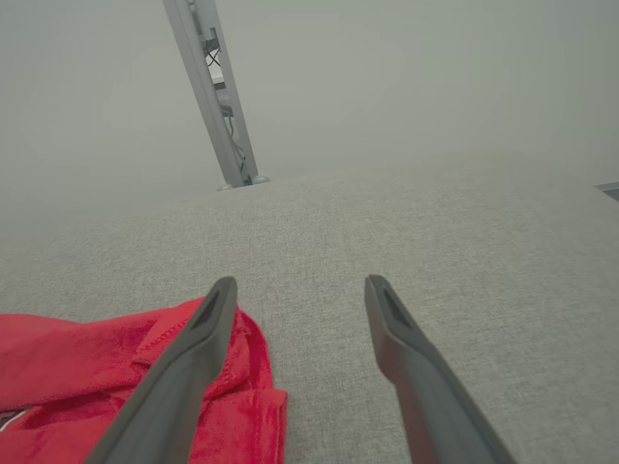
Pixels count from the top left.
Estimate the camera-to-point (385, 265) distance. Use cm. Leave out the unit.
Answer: 22.1
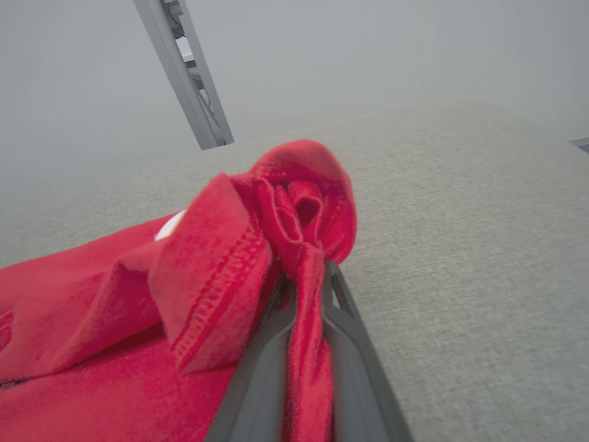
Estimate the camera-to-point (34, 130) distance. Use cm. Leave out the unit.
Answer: 58.0
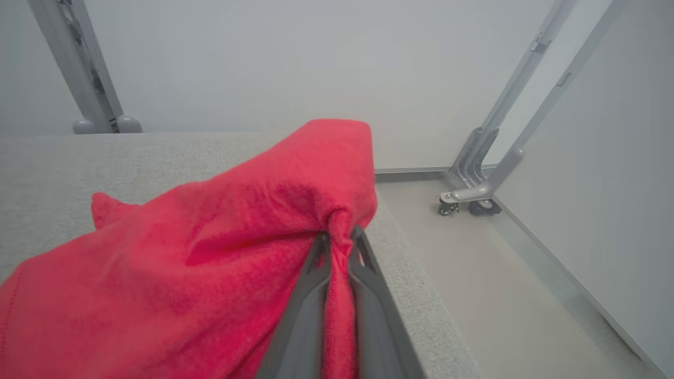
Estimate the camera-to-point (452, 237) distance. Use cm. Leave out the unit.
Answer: 74.9
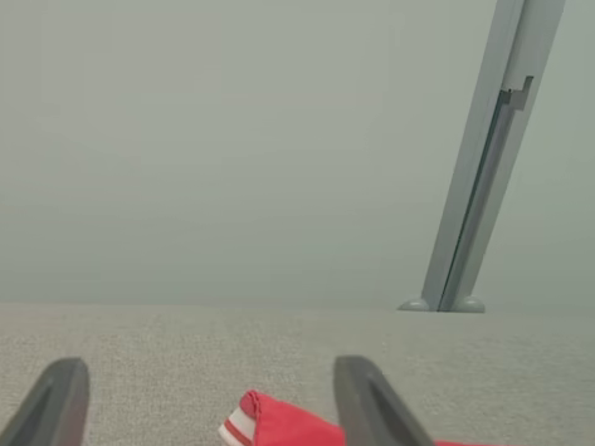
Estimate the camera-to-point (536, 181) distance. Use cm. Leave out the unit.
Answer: 76.1
